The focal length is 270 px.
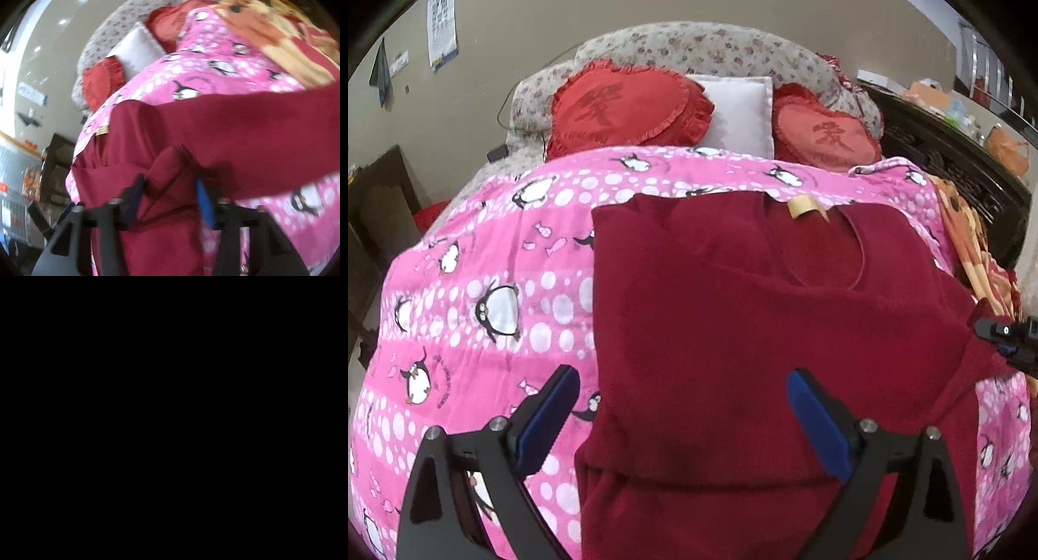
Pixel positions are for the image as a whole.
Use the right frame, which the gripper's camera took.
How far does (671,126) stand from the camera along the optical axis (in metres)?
0.476

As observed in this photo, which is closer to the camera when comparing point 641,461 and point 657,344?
point 641,461

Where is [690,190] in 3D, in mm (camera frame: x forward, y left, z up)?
(259, -9, 107)

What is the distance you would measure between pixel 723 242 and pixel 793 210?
8.0 centimetres

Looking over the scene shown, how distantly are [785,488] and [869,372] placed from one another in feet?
0.316

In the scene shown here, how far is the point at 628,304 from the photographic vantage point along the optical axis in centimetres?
16.2

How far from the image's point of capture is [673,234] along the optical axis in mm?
190

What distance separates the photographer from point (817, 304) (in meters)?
0.171

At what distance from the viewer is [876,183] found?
38.1 centimetres

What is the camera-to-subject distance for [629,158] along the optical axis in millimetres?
292

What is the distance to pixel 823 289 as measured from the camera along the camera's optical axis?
173mm

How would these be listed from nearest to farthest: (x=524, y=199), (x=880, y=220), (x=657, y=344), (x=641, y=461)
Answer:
(x=641, y=461), (x=657, y=344), (x=880, y=220), (x=524, y=199)

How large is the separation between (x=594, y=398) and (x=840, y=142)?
0.833 m

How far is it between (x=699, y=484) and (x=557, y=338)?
13.8 centimetres

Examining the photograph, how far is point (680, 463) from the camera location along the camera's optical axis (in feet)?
0.411

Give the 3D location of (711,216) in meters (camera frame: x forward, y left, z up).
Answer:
(0.197, -0.023, 0.060)

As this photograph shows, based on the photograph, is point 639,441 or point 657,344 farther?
point 657,344
